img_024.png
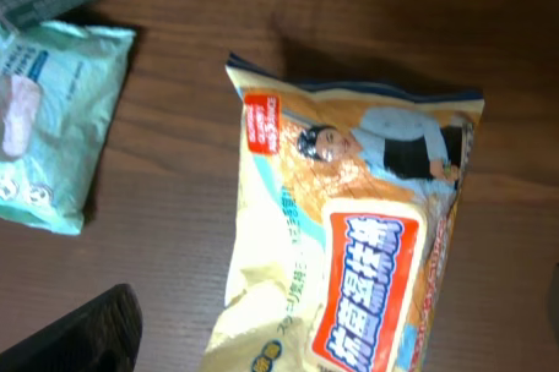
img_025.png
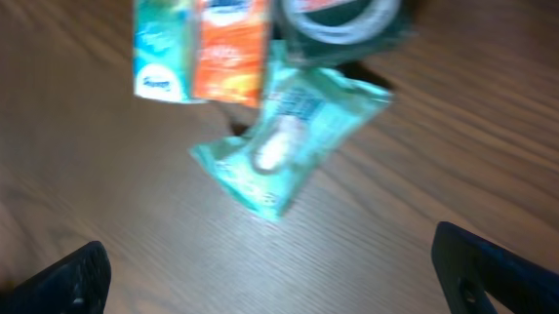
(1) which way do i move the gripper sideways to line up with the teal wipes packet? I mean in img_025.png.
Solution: Left
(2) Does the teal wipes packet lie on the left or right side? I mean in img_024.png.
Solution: Left
